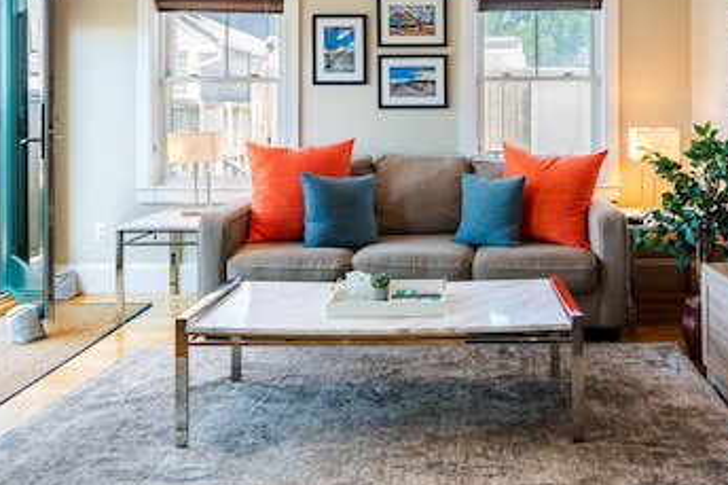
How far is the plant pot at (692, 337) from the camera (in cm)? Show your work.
Opposite edges: (693, 295), (695, 367)
Actual size ≈ 33.4 cm
Size in the image = √((695 − 693)² + (367 − 295)²) = 72 px
Focal length ≈ 710 px
Depth = focal length × actual size ÷ size in the image = 710 × 33.4 ÷ 72 = 329.4 cm
